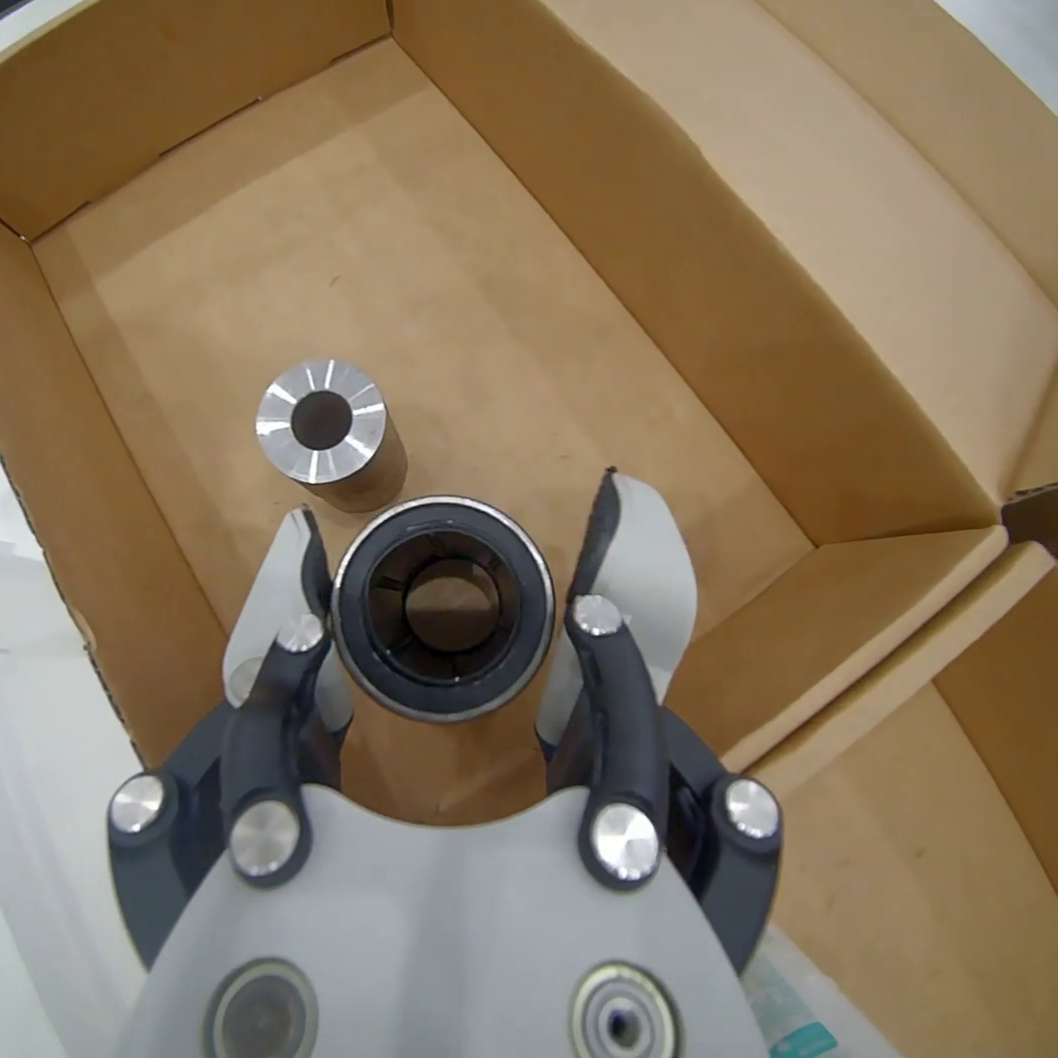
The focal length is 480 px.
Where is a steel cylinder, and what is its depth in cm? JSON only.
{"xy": [323, 425], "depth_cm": 13.7}
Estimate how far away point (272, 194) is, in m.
0.208
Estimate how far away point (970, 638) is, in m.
0.104
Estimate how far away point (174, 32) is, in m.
0.176
